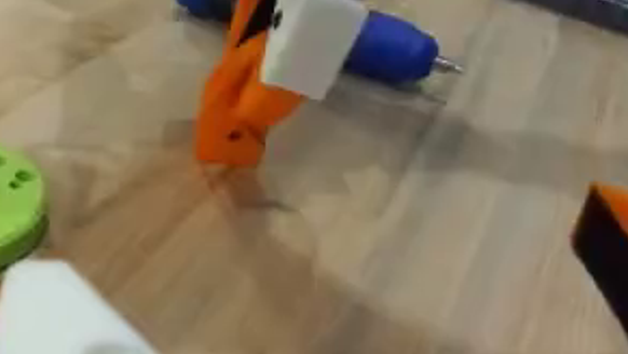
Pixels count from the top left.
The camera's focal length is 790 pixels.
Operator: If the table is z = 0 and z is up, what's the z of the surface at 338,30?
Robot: Approximately 11.6 centimeters.
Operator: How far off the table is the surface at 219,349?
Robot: Approximately 0.0 centimeters.
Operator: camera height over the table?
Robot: Approximately 28.0 centimeters.
